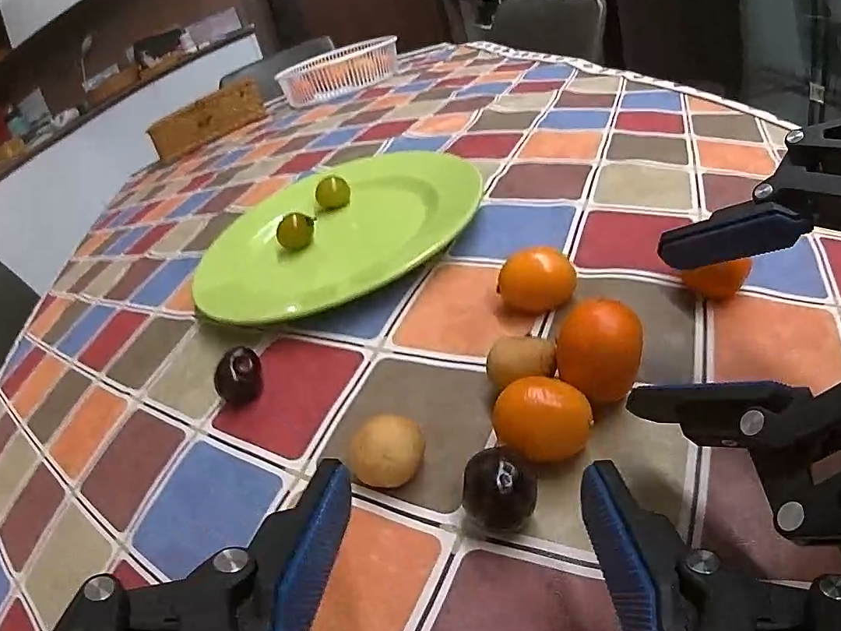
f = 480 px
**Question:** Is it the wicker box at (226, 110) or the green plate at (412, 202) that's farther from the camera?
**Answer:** Of the wicker box at (226, 110) and the green plate at (412, 202), the one with the larger depth is the wicker box.

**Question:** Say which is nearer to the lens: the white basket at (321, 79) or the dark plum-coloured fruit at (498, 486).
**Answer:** Weighing the white basket at (321, 79) against the dark plum-coloured fruit at (498, 486) for camera distance, the nearer is the dark plum-coloured fruit.

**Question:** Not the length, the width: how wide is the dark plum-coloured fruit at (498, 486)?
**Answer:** The dark plum-coloured fruit at (498, 486) is roughly 1 in across.

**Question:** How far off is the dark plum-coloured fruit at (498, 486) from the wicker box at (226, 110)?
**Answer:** Going straight from the wicker box at (226, 110) to the dark plum-coloured fruit at (498, 486) covers 39 in.

